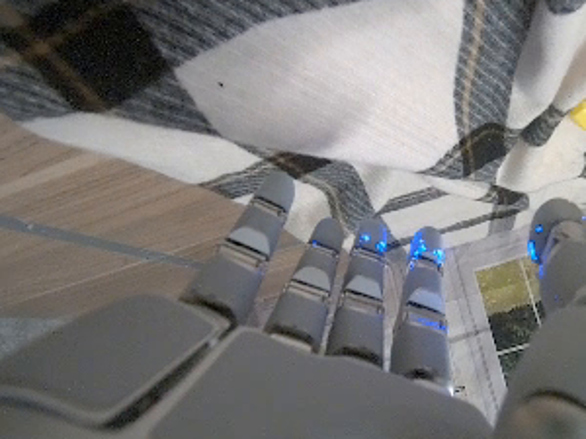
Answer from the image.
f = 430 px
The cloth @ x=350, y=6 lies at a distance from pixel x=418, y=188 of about twenty-three centimetres.
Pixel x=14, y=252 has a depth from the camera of thirty-five centimetres.
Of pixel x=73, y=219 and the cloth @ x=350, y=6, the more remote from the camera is pixel x=73, y=219.
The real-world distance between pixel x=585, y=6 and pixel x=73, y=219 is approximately thirty-two centimetres.
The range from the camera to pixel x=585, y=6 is eighteen centimetres.
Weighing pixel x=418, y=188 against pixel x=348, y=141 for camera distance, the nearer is pixel x=348, y=141.
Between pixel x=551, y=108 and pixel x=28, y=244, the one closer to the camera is pixel x=551, y=108.
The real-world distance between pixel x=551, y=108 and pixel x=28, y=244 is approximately thirty-six centimetres.
